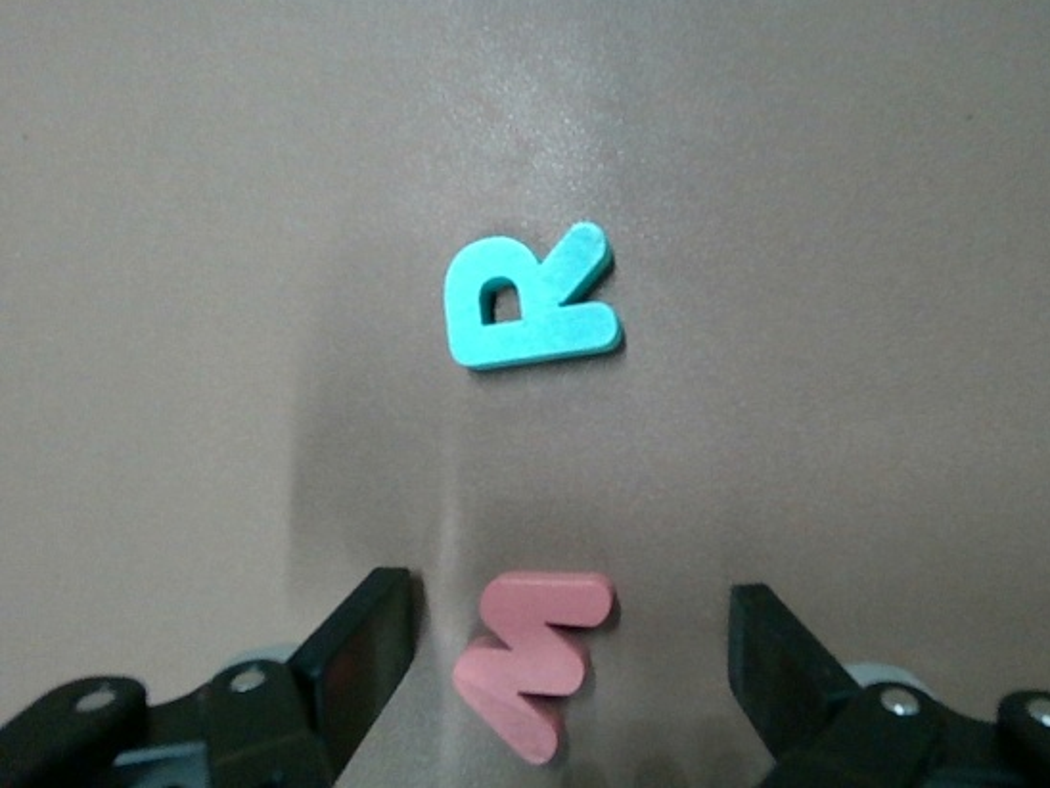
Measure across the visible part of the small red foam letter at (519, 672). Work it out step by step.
True size ≈ 3.2 cm
Edge pixels: (497, 731), (557, 573)
Size in pixels = sqrt((557 - 497)^2 + (731 - 573)^2) = 169 px
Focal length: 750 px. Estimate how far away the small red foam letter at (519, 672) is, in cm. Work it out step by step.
Distance = focal length * true size / size in pixels = 750 * 3.2 / 169 = 14.2 cm
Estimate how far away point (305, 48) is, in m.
0.165
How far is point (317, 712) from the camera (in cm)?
10.3
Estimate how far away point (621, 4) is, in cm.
15.9
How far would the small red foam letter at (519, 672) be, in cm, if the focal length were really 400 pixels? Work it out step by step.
Distance = focal length * true size / size in pixels = 400 * 3.2 / 169 = 7.6 cm
